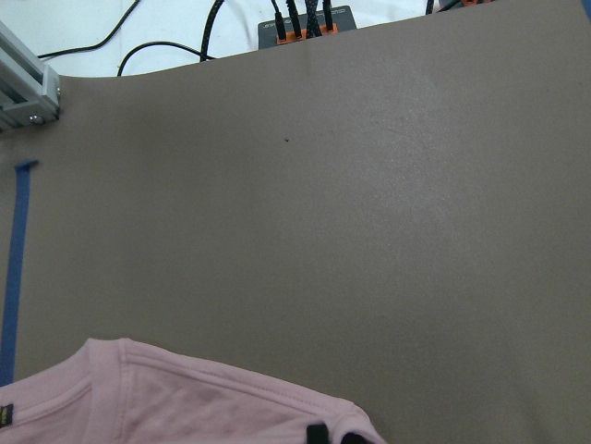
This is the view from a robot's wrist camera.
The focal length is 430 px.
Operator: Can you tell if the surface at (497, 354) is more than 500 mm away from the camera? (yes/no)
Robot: no
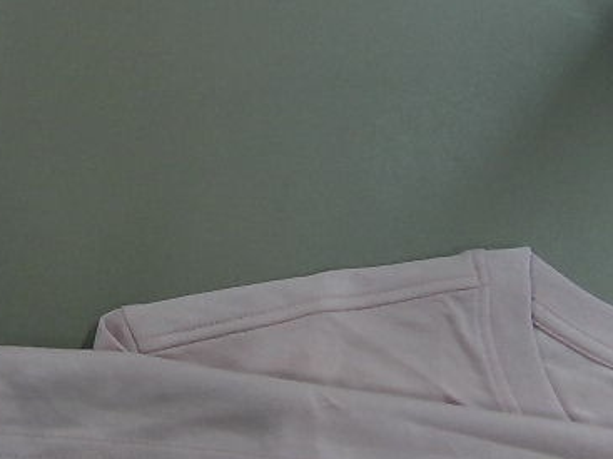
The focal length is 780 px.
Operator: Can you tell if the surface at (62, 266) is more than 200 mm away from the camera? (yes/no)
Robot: yes
